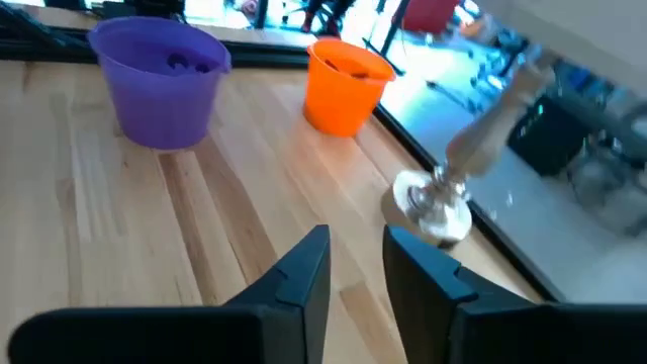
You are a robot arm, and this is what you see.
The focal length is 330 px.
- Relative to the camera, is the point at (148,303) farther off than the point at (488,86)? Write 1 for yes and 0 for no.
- 0
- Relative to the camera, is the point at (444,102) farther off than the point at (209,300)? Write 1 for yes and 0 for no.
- 1
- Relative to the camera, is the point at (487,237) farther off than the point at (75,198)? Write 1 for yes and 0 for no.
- 1
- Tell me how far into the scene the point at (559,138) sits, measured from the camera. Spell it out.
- two hundred sixty centimetres
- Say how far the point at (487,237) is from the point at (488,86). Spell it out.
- three hundred sixty-two centimetres
